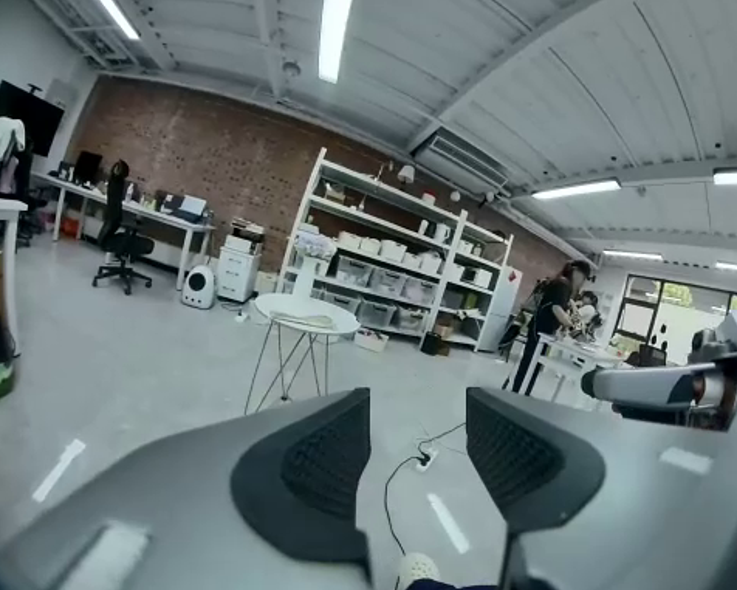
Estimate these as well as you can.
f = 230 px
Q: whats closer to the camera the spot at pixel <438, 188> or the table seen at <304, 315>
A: the table seen at <304, 315>
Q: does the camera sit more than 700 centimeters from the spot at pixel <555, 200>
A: no
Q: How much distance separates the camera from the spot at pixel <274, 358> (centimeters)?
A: 186.8 centimeters
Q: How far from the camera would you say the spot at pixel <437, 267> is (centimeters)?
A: 298.2 centimeters
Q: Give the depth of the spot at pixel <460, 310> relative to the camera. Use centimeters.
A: 313.9 centimeters
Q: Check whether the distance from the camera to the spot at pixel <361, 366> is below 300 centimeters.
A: yes
